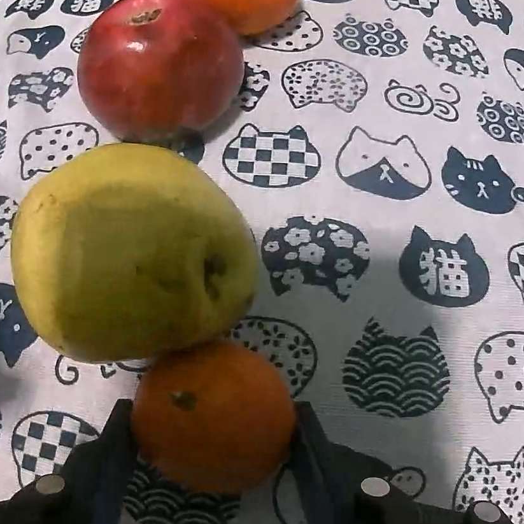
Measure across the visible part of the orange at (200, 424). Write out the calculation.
Actual span ≈ 4.3 cm
Edges: (137, 442), (290, 399)
Span in pixels = √((290 − 137)² + (442 − 399)²) = 159 px
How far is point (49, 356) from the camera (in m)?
0.145
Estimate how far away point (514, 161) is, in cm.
13.7
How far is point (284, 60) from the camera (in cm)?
16.8
